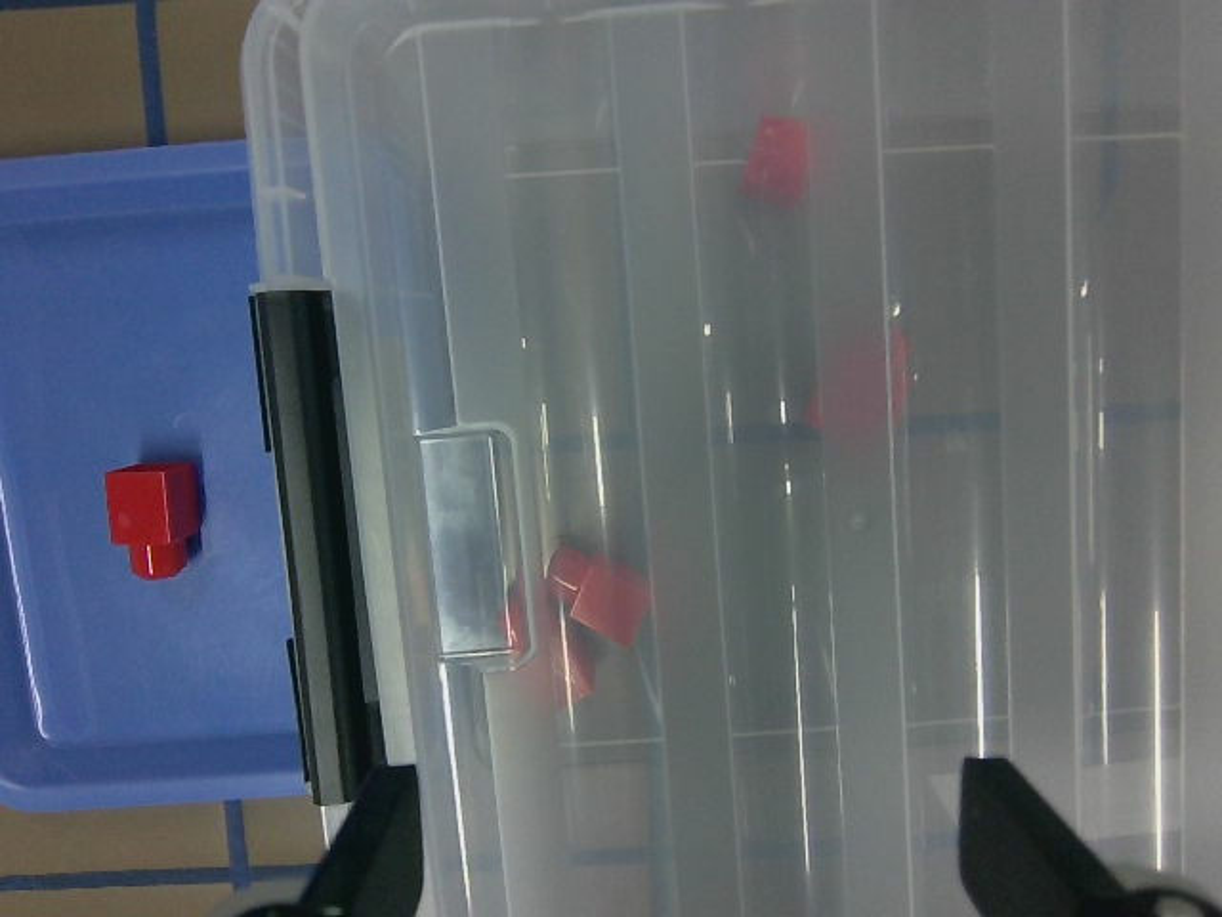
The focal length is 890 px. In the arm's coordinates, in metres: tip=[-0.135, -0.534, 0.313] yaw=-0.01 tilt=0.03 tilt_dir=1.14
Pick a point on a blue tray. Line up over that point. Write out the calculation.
Blue tray: pixel (146, 692)
Where the gripper would land: (637, 518)
Gap right in the picture ≈ -0.271 m
Gap up in the picture ≈ -0.091 m
Picture right, in the arm's axes = (cos(yaw), sin(yaw)) = (cos(-0.01), sin(-0.01)) = (1.000, -0.010)
Picture up, in the arm's axes = (-sin(yaw), cos(yaw)) = (0.010, 1.000)
Move = gap right × picture right + gap up × picture up = -0.271 × (1.000, -0.010) + (-0.091) × (0.010, 1.000) = (-0.272, -0.088) m
Target = tip + move = (-0.135, -0.534) + (-0.272, -0.088) = (-0.407, -0.622) m
Distance to move = √((-0.272)² + (-0.088)²) = 0.286 m
Lined up to begin with (within 0.02 m)? 0.286 ≥ 0.02, so no
